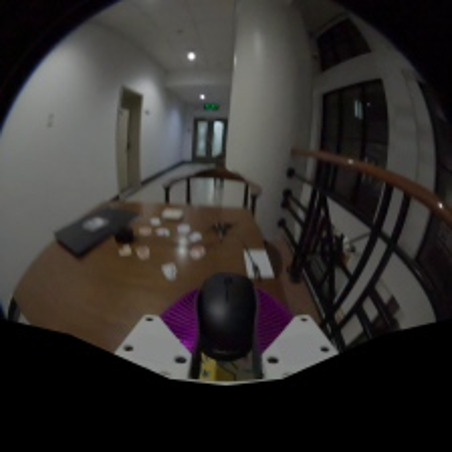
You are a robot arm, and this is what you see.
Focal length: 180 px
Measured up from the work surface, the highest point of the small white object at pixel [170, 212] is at 0.9 inches.
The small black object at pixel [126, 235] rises 1.3 inches from the work surface.
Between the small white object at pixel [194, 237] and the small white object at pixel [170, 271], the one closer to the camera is the small white object at pixel [170, 271].
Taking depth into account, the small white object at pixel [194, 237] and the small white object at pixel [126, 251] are 7.9 inches apart.
